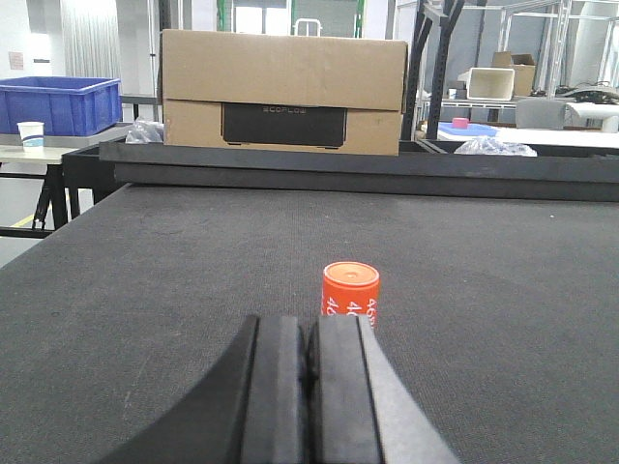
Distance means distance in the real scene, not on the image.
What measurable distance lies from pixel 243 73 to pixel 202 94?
8.2 centimetres

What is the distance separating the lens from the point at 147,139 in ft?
4.126

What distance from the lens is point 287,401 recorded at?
0.078m

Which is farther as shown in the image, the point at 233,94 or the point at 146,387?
the point at 233,94

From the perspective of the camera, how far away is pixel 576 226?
2.507 ft

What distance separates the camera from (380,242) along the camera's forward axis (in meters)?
0.665

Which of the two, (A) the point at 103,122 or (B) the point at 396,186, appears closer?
(B) the point at 396,186

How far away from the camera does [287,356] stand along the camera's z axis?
8.9 cm

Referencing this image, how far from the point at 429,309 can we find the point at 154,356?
26.7cm

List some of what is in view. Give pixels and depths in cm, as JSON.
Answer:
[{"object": "orange can", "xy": [350, 293], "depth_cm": 36.7}, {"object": "blue crate", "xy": [60, 105], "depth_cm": 129.2}, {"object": "cardboard box", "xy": [283, 91], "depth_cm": 86.9}]

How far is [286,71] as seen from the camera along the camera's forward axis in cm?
86.4

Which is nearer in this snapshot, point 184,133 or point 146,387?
point 146,387

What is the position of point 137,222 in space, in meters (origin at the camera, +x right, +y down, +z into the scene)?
(-0.235, 0.018, 0.704)

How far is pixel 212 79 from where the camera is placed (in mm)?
861

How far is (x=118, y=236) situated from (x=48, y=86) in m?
1.107

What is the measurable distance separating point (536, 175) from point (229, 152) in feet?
1.880

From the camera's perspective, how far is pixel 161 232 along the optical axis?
0.664 meters

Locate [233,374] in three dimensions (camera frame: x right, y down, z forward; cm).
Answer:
(-1.1, 2.9, 8.4)
